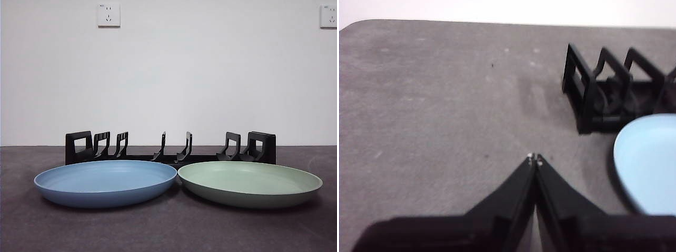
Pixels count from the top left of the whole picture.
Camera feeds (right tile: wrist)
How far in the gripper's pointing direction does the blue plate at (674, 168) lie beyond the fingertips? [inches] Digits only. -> 6.2
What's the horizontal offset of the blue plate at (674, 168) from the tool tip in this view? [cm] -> 16.2 right
